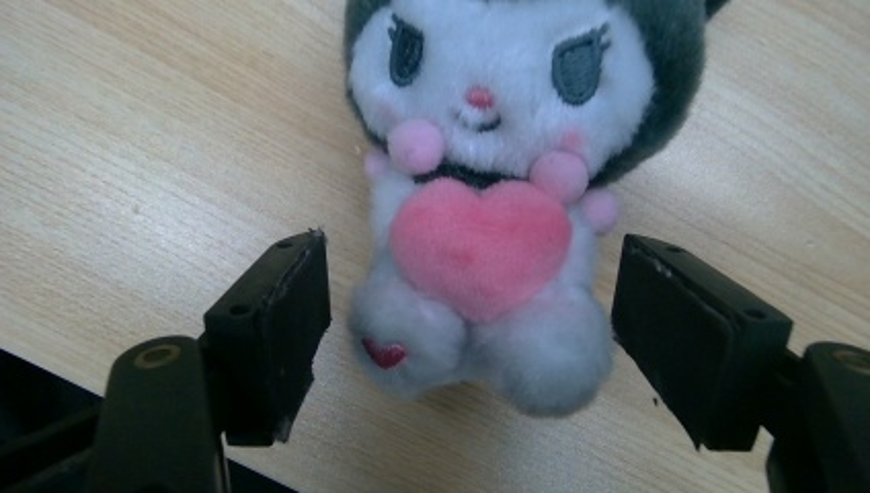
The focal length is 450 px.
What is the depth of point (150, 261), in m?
0.126
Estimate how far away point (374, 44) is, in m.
0.085
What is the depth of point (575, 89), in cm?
7.6
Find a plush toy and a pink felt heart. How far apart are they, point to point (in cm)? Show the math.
Plush toy: at (520, 95), depth ≈ 7.7 cm
Pink felt heart: at (479, 241), depth ≈ 7.4 cm
Offset across the image ≈ 2.6 cm
Depth offset = 7.7 - 7.4 = 0.3 cm
Straight-line distance = √(offset across the image² + depth offset²) = √(2.6² + 0.3²) = 2.6 cm
